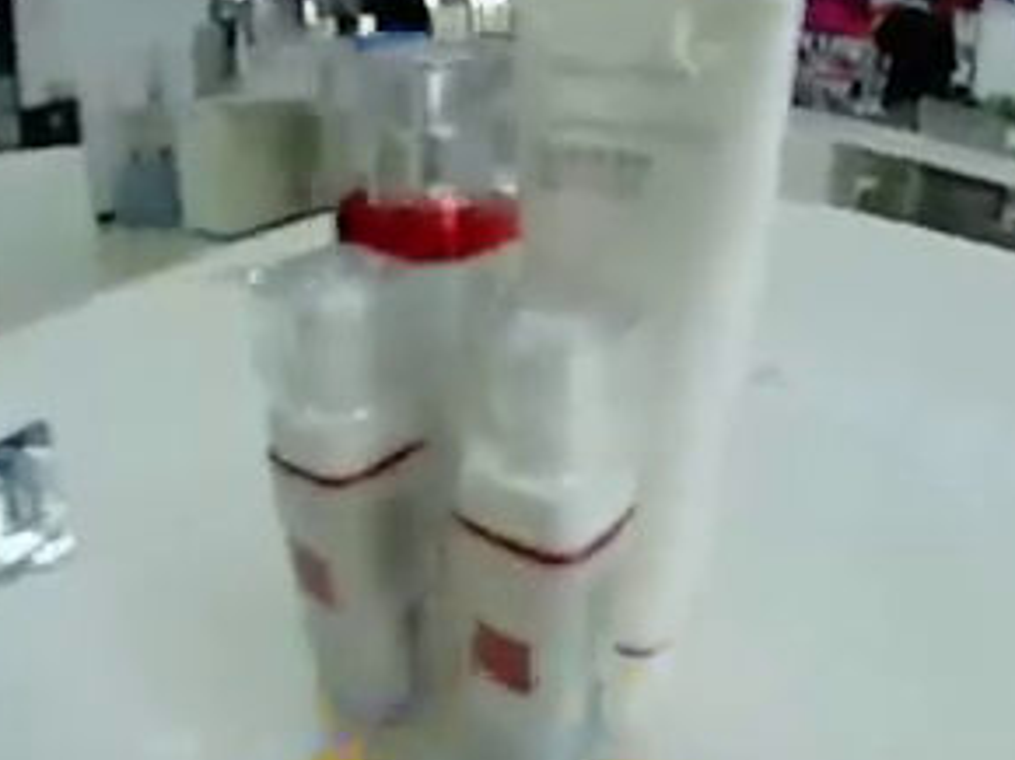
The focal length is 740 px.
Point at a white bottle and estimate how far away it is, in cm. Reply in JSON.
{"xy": [544, 485], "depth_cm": 12.7}
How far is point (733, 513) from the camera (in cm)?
27.0
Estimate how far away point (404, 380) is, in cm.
15.2
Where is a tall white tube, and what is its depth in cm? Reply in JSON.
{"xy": [656, 57], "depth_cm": 10.9}
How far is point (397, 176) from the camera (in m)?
0.150
